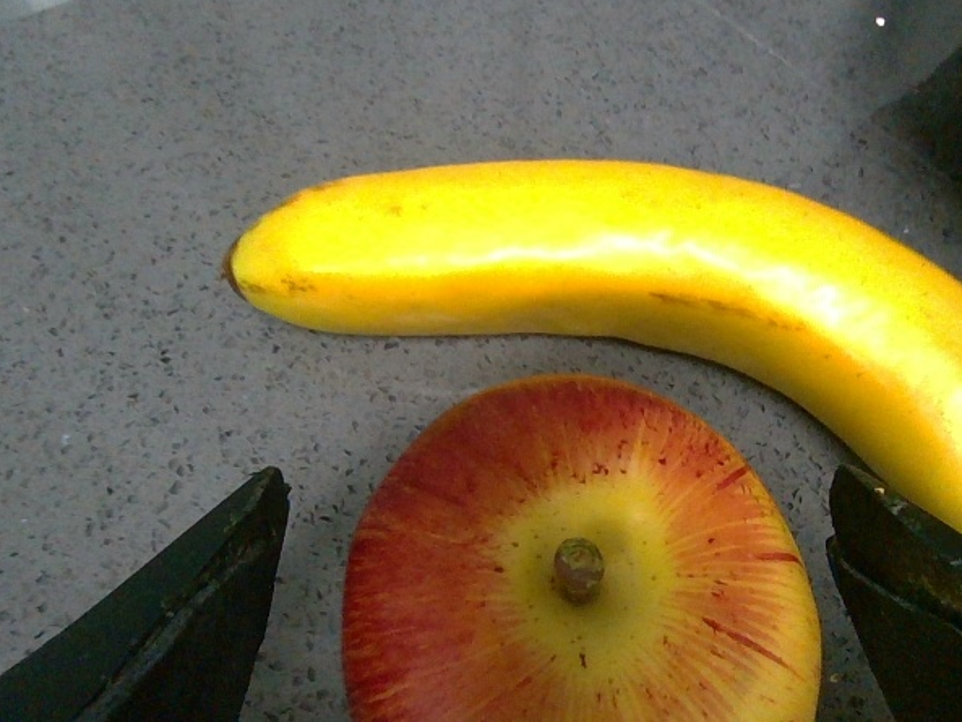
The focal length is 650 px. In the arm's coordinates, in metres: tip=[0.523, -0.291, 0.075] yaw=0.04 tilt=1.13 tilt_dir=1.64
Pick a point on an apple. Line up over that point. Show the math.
Apple: at (579, 568)
Spot straight below the gripper: (544, 478)
Offset right in the picture ≈ 0.003 m
Offset up in the picture ≈ -0.017 m
Picture right, in the arm's axes = (cos(yaw), sin(yaw)) = (cos(0.04), sin(0.04)) = (0.999, 0.040)
Picture up, in the arm's axes = (-sin(yaw), cos(yaw)) = (-0.040, 0.999)
Move = offset right × picture right + offset up × picture up = 0.003 × (0.999, 0.040) + (-0.017) × (-0.040, 0.999) = (0.004, -0.017) m
Target = tip + move = (0.523, -0.291) + (0.004, -0.017) = (0.527, -0.308) m
Distance to move = √(0.004² + (-0.017)²) = 0.017 m
Lined up before moving (within 0.02 m)? 0.017 < 0.02, so yes
